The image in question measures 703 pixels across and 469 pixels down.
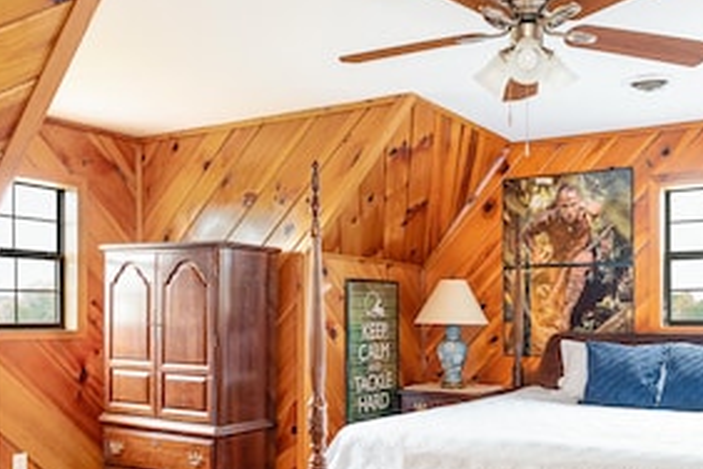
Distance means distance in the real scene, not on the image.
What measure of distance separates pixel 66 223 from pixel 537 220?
2995 millimetres

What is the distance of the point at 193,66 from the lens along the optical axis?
3928 millimetres

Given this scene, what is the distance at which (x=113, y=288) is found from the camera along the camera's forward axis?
4863mm

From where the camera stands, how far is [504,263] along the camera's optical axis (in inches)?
213

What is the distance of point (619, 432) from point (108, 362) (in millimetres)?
2996

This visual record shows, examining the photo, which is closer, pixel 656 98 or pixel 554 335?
pixel 656 98

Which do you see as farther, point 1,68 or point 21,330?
point 21,330

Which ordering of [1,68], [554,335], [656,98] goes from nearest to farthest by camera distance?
[1,68], [656,98], [554,335]

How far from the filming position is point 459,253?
5634 mm

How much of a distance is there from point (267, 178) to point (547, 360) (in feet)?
6.90

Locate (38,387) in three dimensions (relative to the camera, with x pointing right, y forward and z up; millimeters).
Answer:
(-1787, 4873, -896)

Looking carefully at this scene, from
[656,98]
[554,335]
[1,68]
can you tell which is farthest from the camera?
[554,335]

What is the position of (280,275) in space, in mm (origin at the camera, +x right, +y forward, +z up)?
(-400, 4810, -247)

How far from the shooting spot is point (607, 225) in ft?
16.5

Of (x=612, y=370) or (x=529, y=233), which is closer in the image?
(x=612, y=370)

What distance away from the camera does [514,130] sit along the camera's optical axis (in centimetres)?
523

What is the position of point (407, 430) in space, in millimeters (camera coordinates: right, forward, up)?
(245, 3363, -828)

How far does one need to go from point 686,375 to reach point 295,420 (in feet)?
7.22

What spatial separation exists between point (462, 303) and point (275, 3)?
2606 mm

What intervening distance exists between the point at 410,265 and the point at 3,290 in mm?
2521

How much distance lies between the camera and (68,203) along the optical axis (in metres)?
5.20

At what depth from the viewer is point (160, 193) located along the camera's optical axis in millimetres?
5521

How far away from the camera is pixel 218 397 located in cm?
436
